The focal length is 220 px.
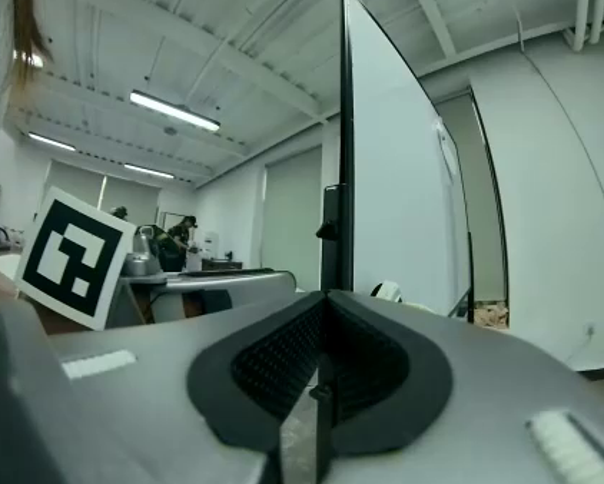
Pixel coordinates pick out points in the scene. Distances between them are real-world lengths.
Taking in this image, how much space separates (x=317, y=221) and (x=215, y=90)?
1936 millimetres

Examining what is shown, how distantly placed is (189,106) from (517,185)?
350.7cm

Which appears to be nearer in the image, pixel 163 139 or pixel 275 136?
pixel 275 136

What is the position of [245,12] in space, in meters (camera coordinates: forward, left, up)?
(0.906, 0.441, 1.441)

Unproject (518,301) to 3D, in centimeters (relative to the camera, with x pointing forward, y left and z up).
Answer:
(101.4, -133.8, -47.6)

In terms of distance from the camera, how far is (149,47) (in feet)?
4.338

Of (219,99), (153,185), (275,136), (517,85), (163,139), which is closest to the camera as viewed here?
(517,85)

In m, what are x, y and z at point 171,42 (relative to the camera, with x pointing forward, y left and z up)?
(1.292, 1.276, 1.668)

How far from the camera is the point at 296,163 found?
2898 millimetres

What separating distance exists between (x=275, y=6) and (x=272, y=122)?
1719 mm

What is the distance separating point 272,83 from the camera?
1.765 m

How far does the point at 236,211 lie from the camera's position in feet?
12.472

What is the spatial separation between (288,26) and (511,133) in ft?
6.346

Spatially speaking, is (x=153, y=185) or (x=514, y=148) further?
(x=153, y=185)

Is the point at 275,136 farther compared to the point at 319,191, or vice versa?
the point at 275,136

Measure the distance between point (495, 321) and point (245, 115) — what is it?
10.864 feet

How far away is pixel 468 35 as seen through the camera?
0.895 meters

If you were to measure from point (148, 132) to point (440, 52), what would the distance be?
427.3 cm

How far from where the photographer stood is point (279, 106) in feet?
7.590

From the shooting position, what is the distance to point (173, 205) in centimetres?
477.0

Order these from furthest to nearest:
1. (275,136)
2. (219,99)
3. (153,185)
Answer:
(153,185)
(275,136)
(219,99)

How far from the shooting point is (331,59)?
4.936ft

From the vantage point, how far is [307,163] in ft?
8.982
